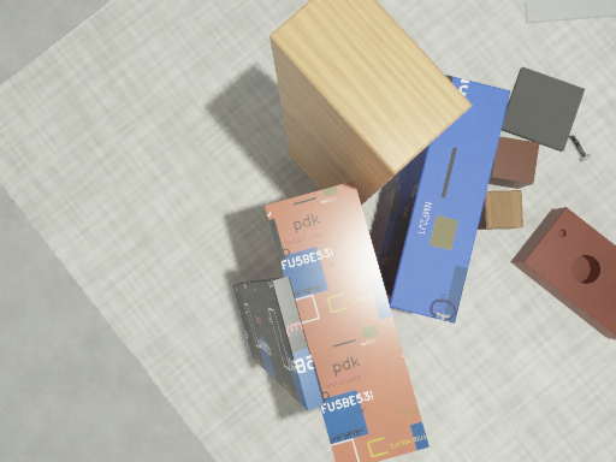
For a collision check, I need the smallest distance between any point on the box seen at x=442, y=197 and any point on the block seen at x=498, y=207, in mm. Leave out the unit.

20

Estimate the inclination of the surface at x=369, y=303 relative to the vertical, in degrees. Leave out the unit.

90

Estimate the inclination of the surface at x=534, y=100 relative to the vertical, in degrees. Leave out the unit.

90

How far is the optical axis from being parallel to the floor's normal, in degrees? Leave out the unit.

2

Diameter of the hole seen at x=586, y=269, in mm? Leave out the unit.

22

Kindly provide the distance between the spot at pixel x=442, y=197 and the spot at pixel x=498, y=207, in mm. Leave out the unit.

96

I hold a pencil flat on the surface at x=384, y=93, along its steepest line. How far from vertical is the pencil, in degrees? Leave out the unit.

90

